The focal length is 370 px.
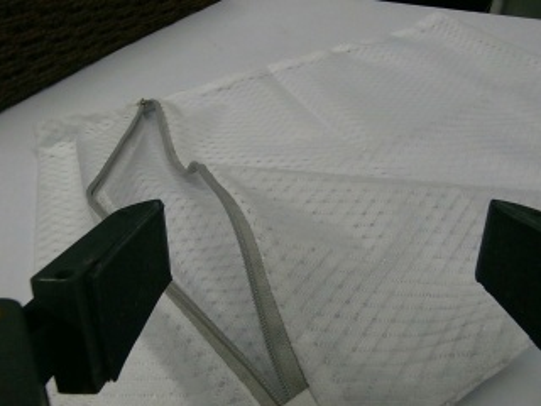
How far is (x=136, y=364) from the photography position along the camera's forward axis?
0.152 meters

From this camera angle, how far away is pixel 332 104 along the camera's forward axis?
0.268 m

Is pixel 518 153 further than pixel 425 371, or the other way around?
pixel 518 153

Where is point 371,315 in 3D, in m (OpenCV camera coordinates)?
(0.041, 0.046, 0.146)

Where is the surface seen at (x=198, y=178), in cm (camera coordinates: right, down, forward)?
(-4.2, -1.4, 21.7)

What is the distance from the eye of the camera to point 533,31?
1.066 feet

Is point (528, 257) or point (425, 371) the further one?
point (425, 371)

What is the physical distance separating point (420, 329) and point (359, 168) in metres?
0.101

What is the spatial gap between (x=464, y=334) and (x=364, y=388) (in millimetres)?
47

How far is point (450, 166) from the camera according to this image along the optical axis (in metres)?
0.210

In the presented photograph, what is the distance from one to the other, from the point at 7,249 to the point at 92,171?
6.2 cm

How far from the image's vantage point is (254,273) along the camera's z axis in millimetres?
146

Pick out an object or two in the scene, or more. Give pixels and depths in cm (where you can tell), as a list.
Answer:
- mesh bag (406,170)
- zipper (245,244): 14.9 cm

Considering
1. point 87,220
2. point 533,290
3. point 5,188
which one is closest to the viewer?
point 533,290

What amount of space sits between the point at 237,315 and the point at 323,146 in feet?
0.411

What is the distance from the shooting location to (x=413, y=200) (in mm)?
185

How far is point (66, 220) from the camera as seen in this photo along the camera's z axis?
0.213 metres

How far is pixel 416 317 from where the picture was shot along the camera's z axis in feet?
0.483
